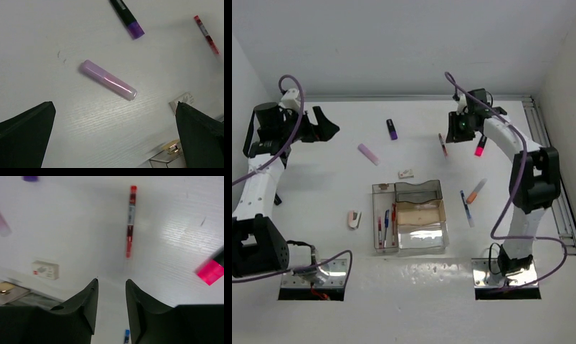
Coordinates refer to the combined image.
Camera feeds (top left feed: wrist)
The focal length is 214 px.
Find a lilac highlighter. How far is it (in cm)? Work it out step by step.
Location: (109, 80)
Opposite edges: (82, 63), (135, 96)
Apparent size = √((135 - 82)² + (96 - 63)²) = 62 px
True size ≈ 12.1 cm
Depth = focal length × true size / apparent size = 214 × 12.1 / 62 = 41.8 cm
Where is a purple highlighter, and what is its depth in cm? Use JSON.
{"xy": [127, 15], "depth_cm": 45.4}
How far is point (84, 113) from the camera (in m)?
0.38
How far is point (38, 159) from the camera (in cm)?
12.4
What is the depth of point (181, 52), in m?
0.50
